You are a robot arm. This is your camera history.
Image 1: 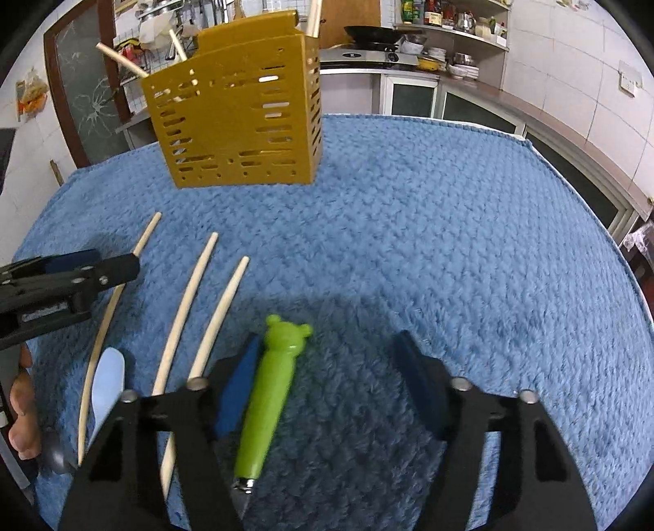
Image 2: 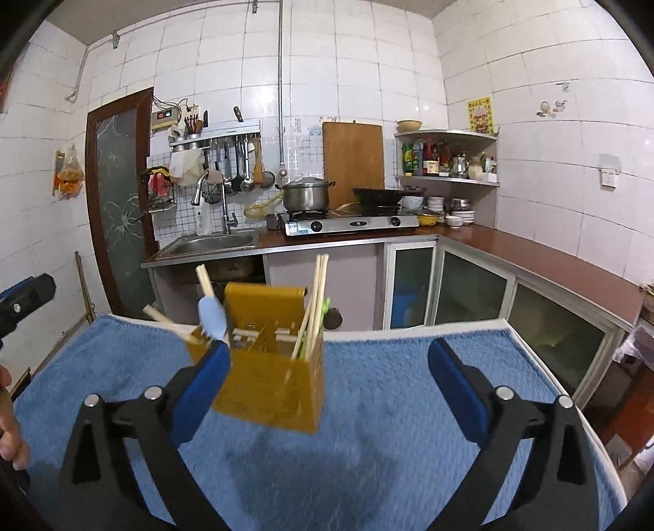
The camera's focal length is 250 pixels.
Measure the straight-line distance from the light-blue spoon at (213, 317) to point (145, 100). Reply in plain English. 184.1 cm
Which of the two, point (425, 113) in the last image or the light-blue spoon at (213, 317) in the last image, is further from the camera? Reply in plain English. My answer is point (425, 113) in the last image.
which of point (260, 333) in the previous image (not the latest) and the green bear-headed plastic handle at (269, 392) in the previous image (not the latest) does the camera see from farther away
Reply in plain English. Farther: point (260, 333) in the previous image (not the latest)
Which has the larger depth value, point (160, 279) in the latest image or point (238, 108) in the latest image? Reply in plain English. Point (238, 108) in the latest image is the farther one.
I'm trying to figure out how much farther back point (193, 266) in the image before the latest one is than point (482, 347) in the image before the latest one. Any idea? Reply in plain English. Close to 4.1 cm.
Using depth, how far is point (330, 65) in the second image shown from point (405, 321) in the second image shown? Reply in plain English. approx 178.9 cm
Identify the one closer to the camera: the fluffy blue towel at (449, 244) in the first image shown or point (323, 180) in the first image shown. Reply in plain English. It looks like the fluffy blue towel at (449, 244) in the first image shown is nearer.
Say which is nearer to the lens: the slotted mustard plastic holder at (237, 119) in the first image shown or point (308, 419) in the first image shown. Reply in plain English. That would be point (308, 419) in the first image shown.
